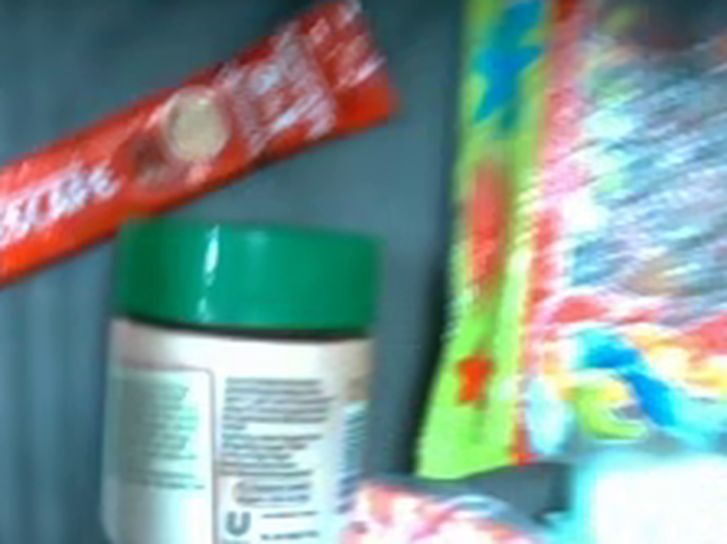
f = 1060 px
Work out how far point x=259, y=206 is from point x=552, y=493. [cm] 12.0
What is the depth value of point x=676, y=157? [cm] 30.5
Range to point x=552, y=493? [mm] 314
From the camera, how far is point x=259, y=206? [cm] 29.9
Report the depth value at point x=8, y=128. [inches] 11.3
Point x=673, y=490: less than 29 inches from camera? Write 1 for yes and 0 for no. 1
